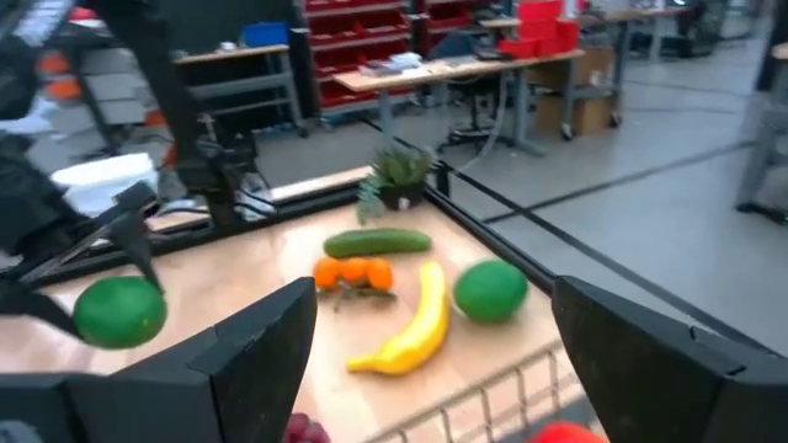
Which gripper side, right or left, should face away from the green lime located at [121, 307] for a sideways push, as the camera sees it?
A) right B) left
A
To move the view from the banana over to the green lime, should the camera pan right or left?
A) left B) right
A
